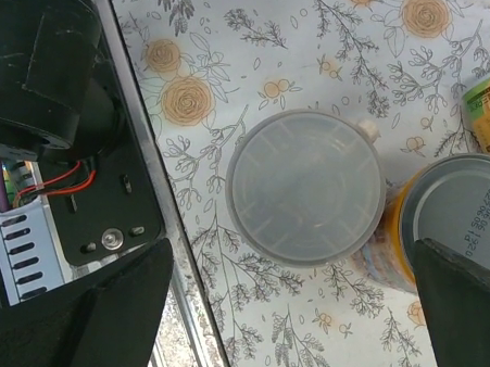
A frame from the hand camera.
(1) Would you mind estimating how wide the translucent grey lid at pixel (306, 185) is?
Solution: Close to 6.4 centimetres.
